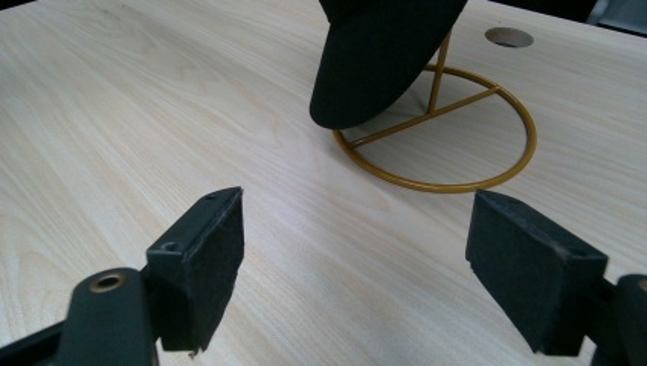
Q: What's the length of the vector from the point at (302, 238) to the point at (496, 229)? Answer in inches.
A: 5.1 inches
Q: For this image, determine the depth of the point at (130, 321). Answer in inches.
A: 2.0 inches
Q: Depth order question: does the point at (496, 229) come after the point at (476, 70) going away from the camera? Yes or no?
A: No
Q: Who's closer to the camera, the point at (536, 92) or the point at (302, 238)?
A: The point at (302, 238)
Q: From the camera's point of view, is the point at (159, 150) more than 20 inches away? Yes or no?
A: No
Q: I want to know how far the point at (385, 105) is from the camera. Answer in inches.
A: 5.7 inches
